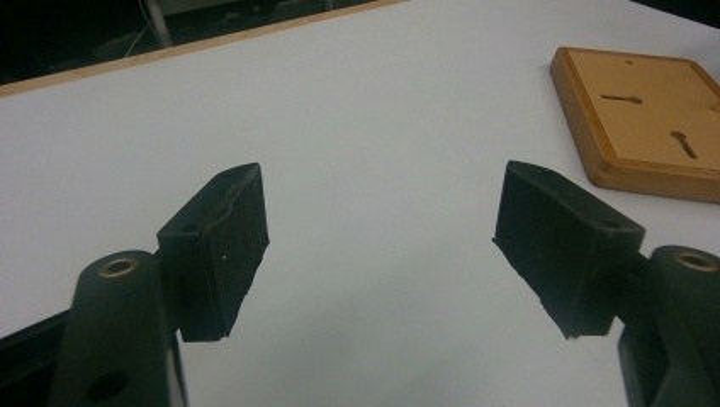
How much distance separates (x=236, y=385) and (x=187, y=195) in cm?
13.0

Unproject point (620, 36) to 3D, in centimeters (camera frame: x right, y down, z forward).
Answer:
(32.6, -21.0, 45.7)

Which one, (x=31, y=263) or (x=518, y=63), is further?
(x=518, y=63)

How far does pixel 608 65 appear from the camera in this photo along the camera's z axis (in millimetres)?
346

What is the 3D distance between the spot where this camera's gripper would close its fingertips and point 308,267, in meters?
0.109

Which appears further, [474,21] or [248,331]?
[474,21]

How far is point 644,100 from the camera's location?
30.0cm

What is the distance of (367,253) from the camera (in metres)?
0.211

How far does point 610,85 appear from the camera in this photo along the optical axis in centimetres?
31.7

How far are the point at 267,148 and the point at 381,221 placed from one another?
109 millimetres

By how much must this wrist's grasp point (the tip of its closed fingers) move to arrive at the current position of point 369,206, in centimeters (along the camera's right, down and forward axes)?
(0.1, 0.6, 13.0)

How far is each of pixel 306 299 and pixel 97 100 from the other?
10.76 inches

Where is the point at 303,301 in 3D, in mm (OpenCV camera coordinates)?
(-29, 50, 188)

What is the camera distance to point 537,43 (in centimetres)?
43.5

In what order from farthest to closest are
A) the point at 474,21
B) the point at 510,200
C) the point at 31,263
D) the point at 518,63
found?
the point at 474,21 → the point at 518,63 → the point at 31,263 → the point at 510,200

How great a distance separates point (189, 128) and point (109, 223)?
0.336 ft

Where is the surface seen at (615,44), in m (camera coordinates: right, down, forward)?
(0.307, -0.191, 0.439)

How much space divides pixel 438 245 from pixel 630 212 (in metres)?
0.136

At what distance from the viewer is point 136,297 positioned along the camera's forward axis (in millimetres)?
60

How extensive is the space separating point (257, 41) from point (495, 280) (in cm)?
35.9

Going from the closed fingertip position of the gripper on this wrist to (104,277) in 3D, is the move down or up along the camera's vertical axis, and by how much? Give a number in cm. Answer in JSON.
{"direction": "down", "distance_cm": 1.8}

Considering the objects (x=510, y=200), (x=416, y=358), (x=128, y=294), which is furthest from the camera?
(x=416, y=358)

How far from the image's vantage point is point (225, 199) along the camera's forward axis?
3.28 inches

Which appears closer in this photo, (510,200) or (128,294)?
(128,294)

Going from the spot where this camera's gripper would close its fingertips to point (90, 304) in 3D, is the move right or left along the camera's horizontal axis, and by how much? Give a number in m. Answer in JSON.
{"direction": "left", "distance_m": 0.048}

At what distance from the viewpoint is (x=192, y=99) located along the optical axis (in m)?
0.322

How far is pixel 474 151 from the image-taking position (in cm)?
28.3
